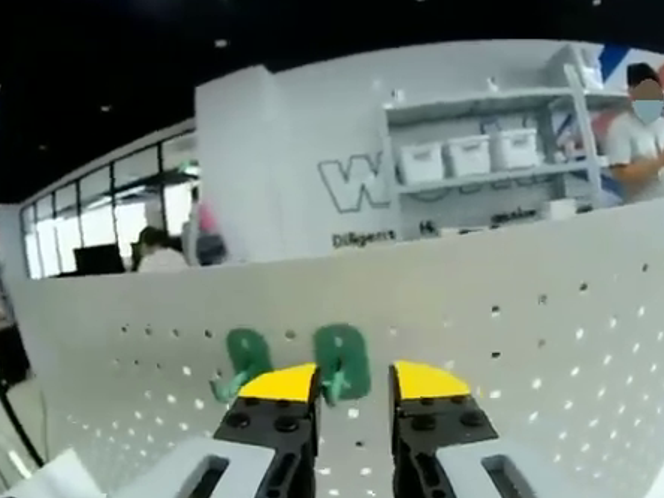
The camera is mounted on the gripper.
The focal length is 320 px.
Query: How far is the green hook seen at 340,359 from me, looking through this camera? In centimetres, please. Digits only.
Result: 15.5
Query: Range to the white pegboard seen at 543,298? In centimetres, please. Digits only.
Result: 13.3
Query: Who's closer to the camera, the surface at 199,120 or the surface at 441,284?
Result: surface at 441,284
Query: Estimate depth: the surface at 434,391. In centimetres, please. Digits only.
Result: 8.5
